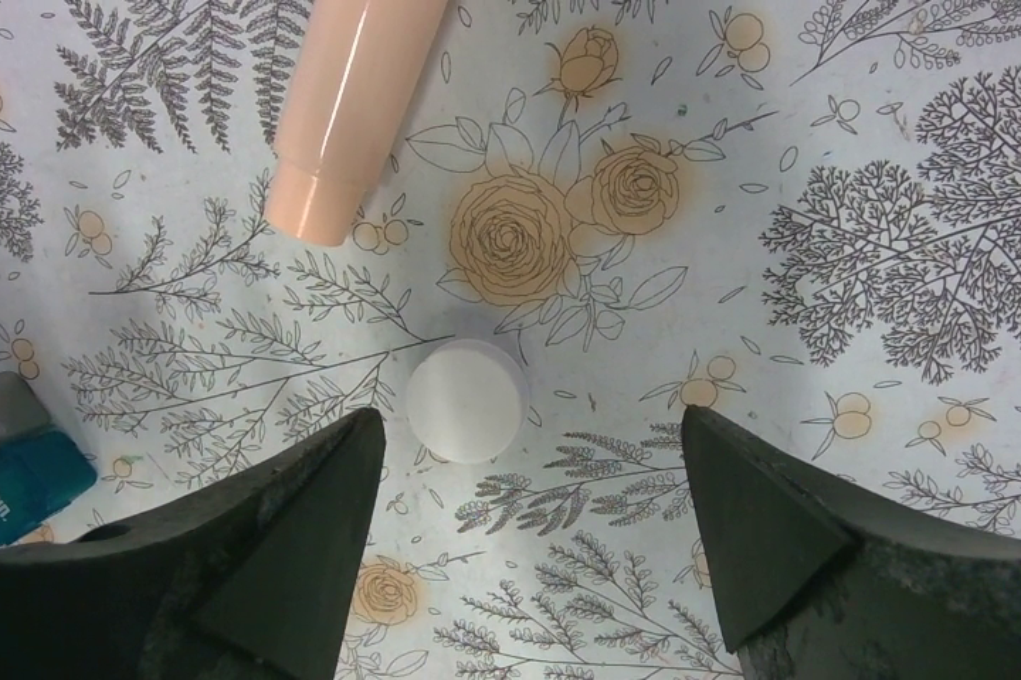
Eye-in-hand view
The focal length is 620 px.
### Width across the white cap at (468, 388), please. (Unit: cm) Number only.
4.0

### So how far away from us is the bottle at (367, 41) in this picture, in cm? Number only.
16.0

